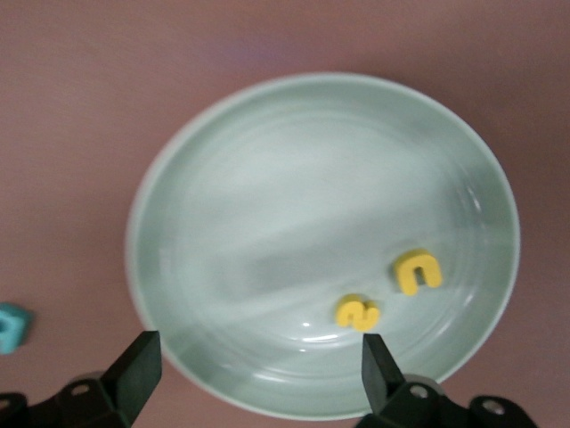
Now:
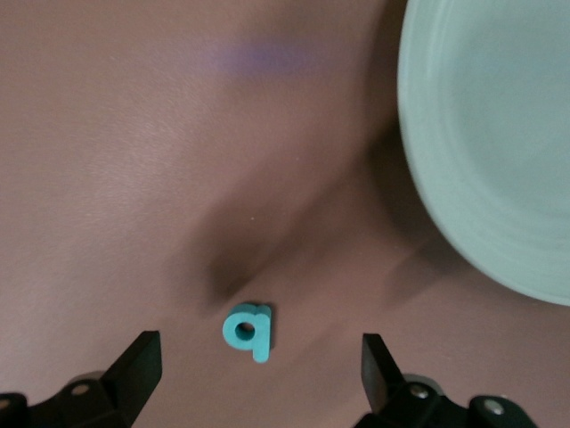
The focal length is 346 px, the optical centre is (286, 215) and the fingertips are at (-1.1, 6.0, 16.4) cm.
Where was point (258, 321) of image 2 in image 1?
[15, 321]
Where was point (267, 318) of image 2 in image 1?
[23, 321]
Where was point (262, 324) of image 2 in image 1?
[17, 324]
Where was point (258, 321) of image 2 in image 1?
[15, 321]
